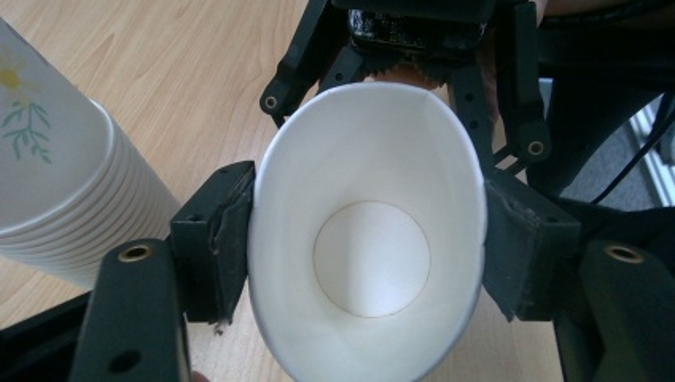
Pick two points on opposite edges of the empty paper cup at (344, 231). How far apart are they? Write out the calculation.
True span ≈ 6.3 cm
Opposite edges: (250, 231), (484, 231)
Span in pixels = 484 − 250 = 234 px
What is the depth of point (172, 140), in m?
0.27
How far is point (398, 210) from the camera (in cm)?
12.8
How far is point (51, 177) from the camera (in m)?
0.12
